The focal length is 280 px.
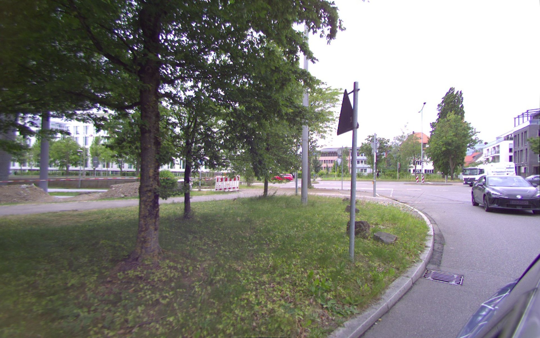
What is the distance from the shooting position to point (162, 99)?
4434mm

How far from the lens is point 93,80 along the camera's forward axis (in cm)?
310

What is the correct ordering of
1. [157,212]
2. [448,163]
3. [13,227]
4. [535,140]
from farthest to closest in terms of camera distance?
[448,163] → [535,140] → [157,212] → [13,227]

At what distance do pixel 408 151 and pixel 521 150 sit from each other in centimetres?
2965

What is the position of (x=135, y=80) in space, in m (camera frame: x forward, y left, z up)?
(3.50, 1.64, 1.02)

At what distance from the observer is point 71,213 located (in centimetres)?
967

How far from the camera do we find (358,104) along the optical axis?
4.56m

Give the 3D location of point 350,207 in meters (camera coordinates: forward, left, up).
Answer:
(9.29, -2.79, -1.34)

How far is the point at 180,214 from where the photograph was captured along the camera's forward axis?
8.11m

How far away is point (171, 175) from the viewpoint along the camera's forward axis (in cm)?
1691

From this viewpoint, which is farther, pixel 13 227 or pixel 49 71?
pixel 13 227

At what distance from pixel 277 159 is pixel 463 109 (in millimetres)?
58073

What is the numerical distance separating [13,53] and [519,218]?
42.8ft

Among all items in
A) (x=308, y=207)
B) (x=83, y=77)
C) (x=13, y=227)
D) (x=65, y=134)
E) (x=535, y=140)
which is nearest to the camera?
(x=83, y=77)

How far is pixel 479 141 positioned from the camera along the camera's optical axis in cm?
4645

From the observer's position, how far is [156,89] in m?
4.11

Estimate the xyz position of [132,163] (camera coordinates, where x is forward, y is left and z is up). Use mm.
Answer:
(26797, 12863, 206)

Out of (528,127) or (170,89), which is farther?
(528,127)

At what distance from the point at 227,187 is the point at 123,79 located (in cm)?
1566

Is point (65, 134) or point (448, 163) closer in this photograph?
point (65, 134)

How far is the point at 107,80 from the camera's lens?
3255 millimetres

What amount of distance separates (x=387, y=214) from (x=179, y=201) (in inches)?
341

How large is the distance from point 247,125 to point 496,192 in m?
11.1
